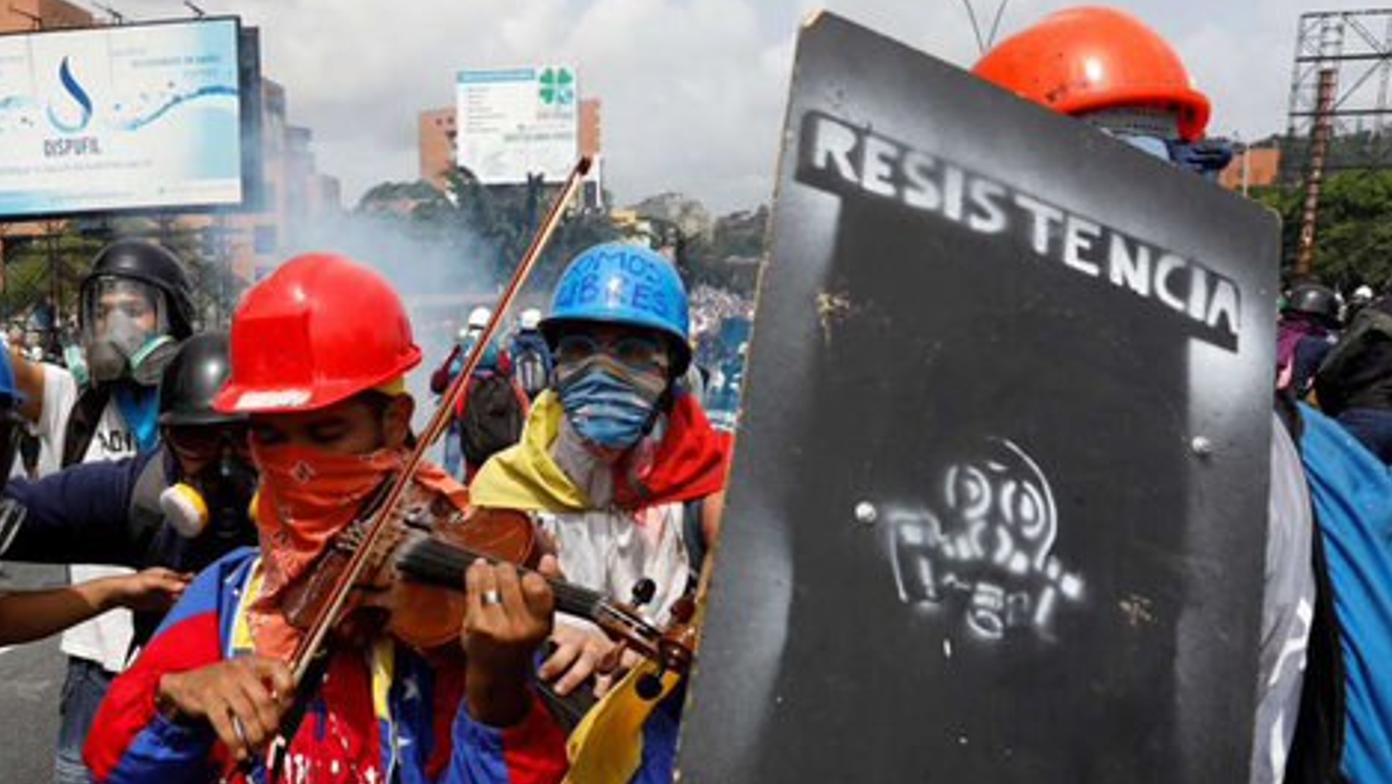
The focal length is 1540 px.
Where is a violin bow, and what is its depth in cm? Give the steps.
Pixel: (431, 432)
Edge pixels: (295, 681), (586, 158)
Apparent size = √((586 - 295)² + (681 - 158)²) = 599 px
Physical size ≈ 73.5 cm
Depth = focal length · physical size / apparent size = 1540 · 73.5 / 599 = 189.0 cm
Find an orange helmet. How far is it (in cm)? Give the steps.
Pixel: (1096, 66)
Edge pixels: (986, 51), (1206, 99)
Apparent size = √((1206 - 986)² + (99 - 51)²) = 225 px
Physical size ≈ 24.7 cm
Depth = focal length · physical size / apparent size = 1540 · 24.7 / 225 = 169.1 cm
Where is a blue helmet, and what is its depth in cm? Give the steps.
Pixel: (624, 295)
Edge pixels: (559, 280), (687, 310)
Apparent size = √((687 - 559)² + (310 - 280)²) = 131 px
Physical size ≈ 24.3 cm
Depth = focal length · physical size / apparent size = 1540 · 24.3 / 131 = 285.7 cm
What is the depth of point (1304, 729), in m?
1.525
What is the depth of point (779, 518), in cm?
134.0
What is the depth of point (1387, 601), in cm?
151.1
